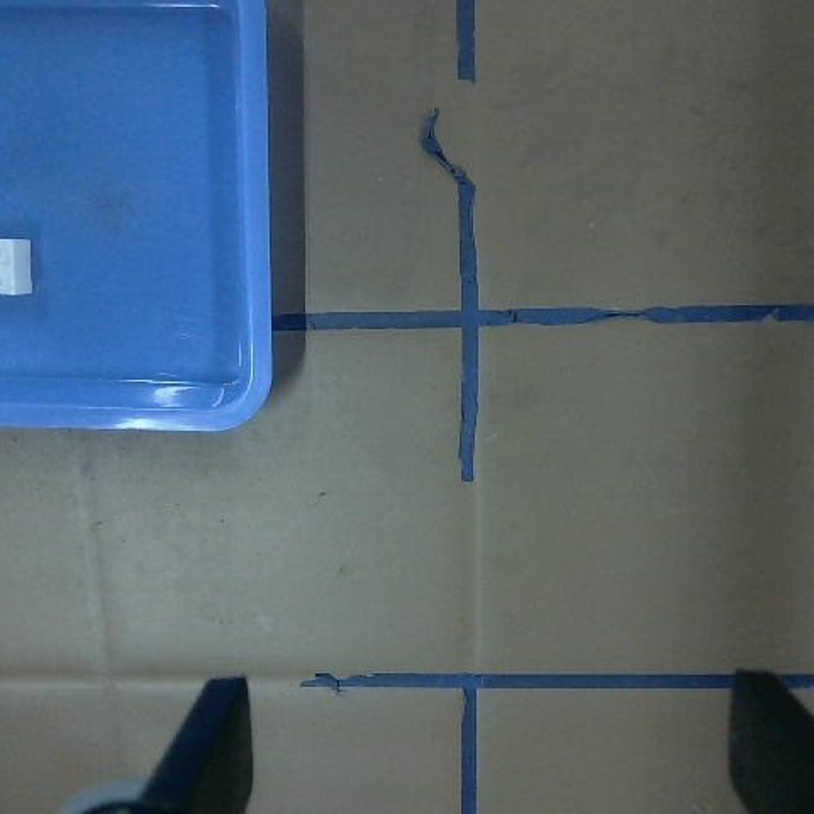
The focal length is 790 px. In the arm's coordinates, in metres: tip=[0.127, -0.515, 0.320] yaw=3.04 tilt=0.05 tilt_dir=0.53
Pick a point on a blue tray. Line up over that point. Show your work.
Blue tray: pixel (87, 128)
Spot straight below the gripper: (469, 425)
Offset right in the picture ≈ -0.220 m
Offset up in the picture ≈ 0.183 m
Picture right, in the arm's axes = (cos(yaw), sin(yaw)) = (cos(3.04), sin(3.04)) = (-0.995, 0.101)
Picture up, in the arm's axes = (-sin(yaw), cos(yaw)) = (-0.101, -0.995)
Move = offset right * picture right + offset up * picture up = -0.220 * (-0.995, 0.101) + 0.183 * (-0.101, -0.995) = (0.200, -0.204) m
New position = tip + move = (0.127, -0.515) + (0.200, -0.204) = (0.327, -0.719) m
Length of the move = sqrt(0.200^2 + (-0.204)^2) = 0.286 m
Lined up before the move (within 0.02 m)? 0.286 >= 0.02, so no
